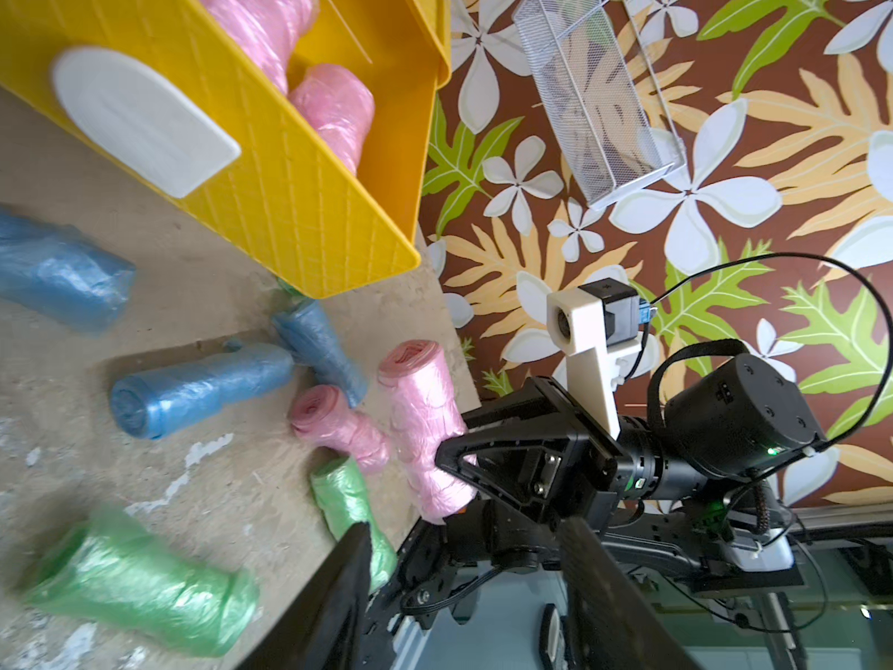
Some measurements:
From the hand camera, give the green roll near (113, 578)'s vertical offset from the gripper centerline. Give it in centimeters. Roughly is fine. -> down 9
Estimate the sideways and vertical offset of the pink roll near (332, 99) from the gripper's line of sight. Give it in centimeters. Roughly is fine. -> left 7 and up 10
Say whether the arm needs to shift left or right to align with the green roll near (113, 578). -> left
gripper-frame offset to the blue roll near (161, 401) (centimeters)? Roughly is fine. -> left 18, down 4 and forward 11
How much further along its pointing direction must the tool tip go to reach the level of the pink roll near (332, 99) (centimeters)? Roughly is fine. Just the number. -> 15
